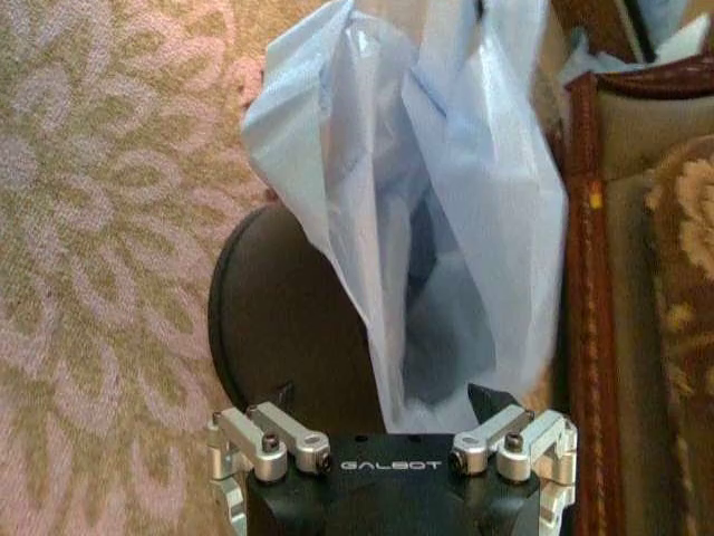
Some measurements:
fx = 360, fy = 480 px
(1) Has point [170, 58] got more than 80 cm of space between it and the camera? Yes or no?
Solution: no
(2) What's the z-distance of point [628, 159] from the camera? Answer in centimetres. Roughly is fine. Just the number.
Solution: 82
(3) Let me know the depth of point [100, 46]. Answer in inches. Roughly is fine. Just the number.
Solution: 15
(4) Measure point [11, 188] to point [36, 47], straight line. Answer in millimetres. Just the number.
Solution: 106
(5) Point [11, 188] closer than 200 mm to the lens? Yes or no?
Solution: no
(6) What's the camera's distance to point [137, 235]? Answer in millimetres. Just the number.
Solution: 370
